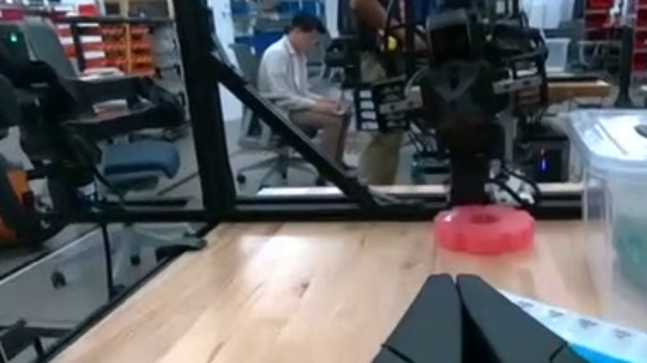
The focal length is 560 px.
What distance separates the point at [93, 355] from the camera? Approximately 50.3 cm
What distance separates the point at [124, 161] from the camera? Approximately 272.5 cm
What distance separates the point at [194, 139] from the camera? Approximately 81.5 cm
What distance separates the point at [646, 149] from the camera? Approximately 38.4 cm
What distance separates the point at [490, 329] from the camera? Approximately 7.7 cm
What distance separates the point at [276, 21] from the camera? Approximately 505.9 cm
